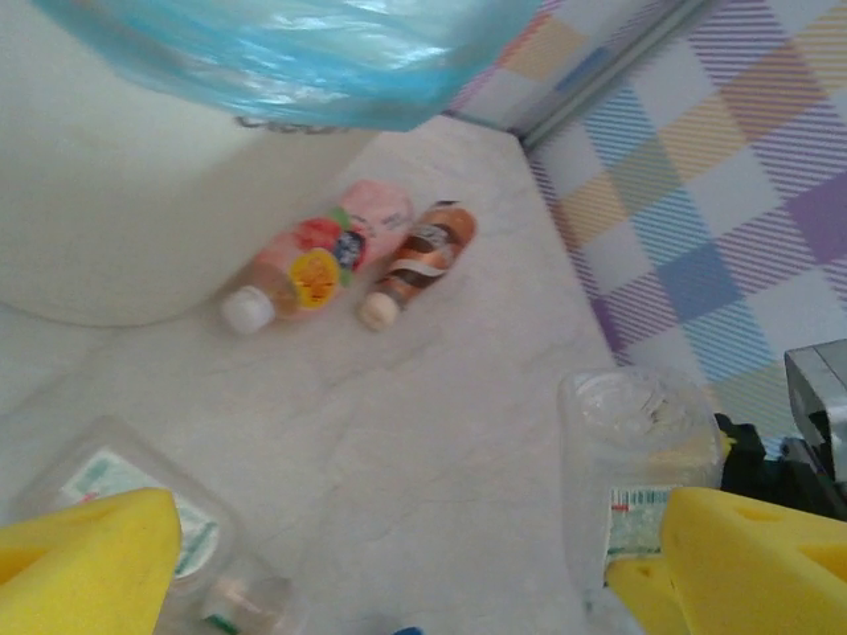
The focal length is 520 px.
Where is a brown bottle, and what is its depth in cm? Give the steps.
Location: (445, 230)
Opposite edges: (397, 253), (434, 281)
Size in the image = √((434 - 397)² + (281 - 253)²) = 46 px
Physical size ≈ 4.3 cm
Depth = focal length · physical size / size in the image = 520 · 4.3 / 46 = 48.6 cm
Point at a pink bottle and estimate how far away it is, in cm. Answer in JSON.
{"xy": [305, 267], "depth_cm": 37.7}
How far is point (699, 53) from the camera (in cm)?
68.9
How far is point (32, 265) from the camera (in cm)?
26.2
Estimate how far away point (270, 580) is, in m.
0.30
